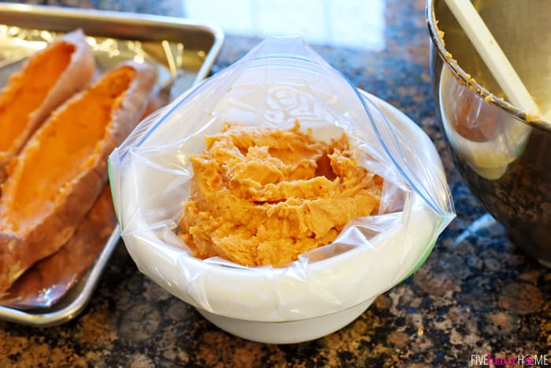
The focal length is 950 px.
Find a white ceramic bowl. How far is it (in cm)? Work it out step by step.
Location: (279, 286)
Opposite edges: (139, 267), (430, 250)
Span in the image = √((430 − 139)² + (267 − 250)²) = 291 px
Actual span ≈ 16.3 cm
Depth = focal length × actual span / span in the image = 950 × 16.3 / 291 = 53.2 cm
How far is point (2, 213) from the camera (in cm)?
66.3
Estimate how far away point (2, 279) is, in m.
0.63
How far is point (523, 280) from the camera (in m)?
0.63
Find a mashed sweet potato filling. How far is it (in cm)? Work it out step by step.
Location: (272, 195)
Opposite edges: (184, 210), (381, 178)
Span in the image = √((381 − 184)² + (210 − 178)²) = 200 px
Actual span ≈ 11.9 cm
Depth = focal length × actual span / span in the image = 950 × 11.9 / 200 = 56.5 cm
